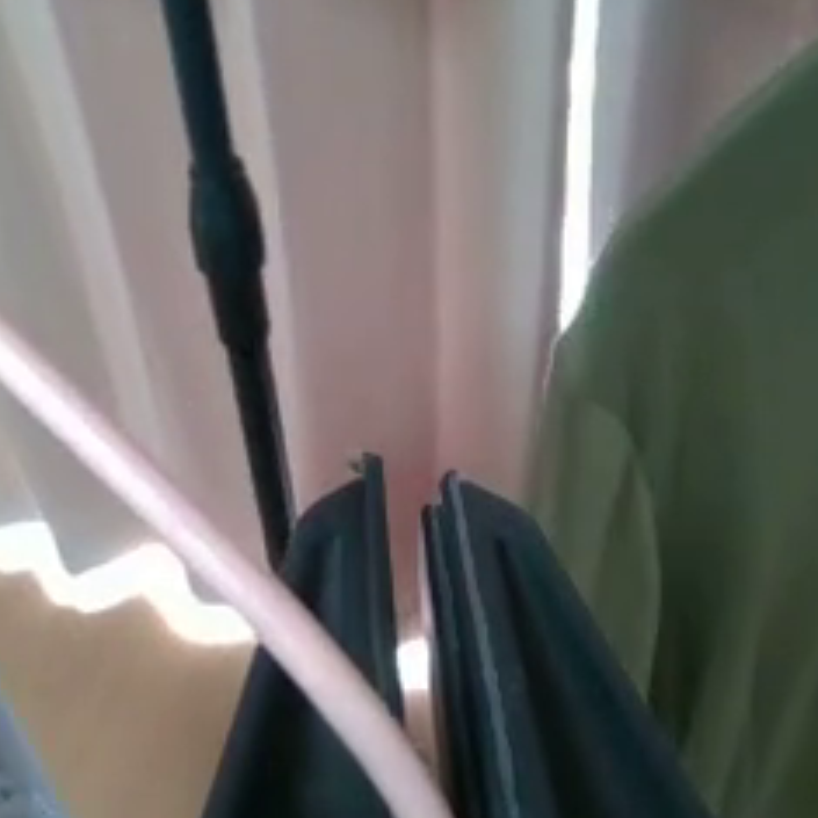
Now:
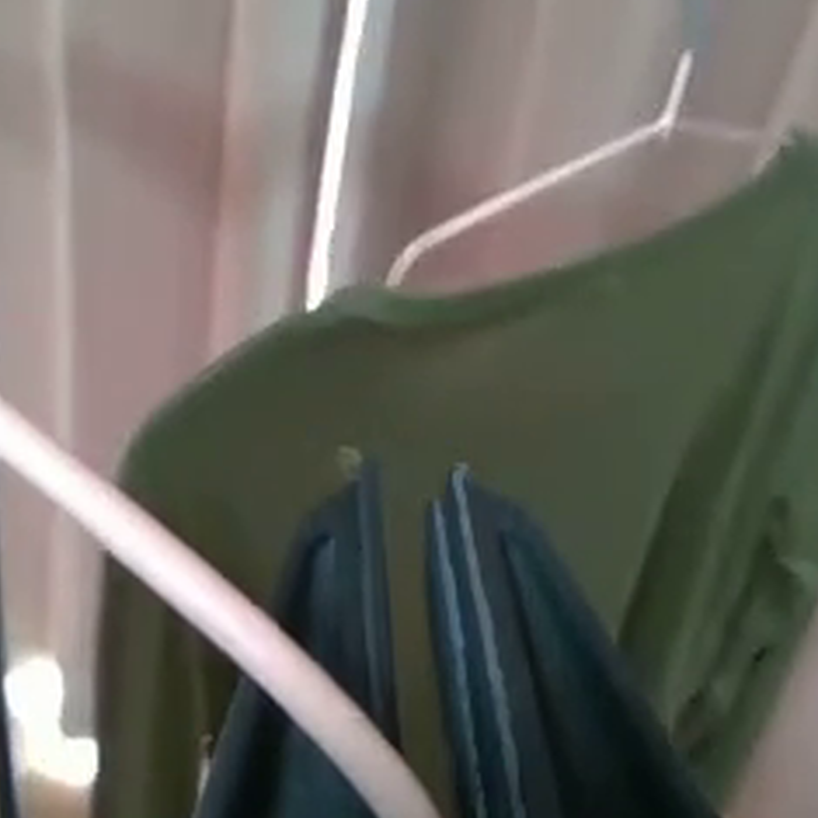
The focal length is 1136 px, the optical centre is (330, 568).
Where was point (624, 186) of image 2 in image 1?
out of view
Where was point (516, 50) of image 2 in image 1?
out of view
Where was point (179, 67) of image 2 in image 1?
out of view
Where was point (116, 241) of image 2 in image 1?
[327, 102]
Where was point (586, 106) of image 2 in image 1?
out of view
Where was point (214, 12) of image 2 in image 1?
out of view
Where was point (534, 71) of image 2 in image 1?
out of view
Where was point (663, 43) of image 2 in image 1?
out of view
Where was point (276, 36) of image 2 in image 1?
out of view
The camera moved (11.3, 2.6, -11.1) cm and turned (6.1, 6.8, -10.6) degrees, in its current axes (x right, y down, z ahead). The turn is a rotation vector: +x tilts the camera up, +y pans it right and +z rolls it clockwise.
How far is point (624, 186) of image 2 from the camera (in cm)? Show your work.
Same point in image 1: out of view, so can't triangulate
Estimated depth ≈ 66.2 cm
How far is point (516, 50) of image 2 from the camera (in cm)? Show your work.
Same point in image 1: out of view, so can't triangulate
Estimated depth ≈ 62.6 cm
